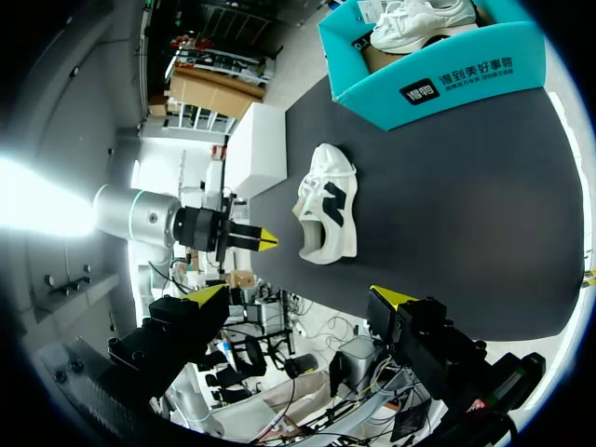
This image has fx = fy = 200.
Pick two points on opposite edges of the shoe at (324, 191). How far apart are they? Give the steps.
Physical size ≈ 27.9 cm
Edges: (324, 264), (325, 143)
Apparent size = sqrt((325 - 324)^2 + (264 - 143)^2) = 121 px
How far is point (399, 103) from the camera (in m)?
0.26
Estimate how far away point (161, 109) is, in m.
3.28
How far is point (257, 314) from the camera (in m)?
1.99
